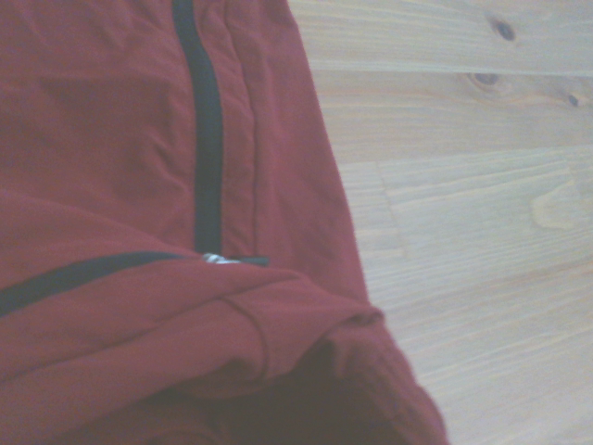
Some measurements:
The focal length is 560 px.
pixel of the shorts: (140,233)
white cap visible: no
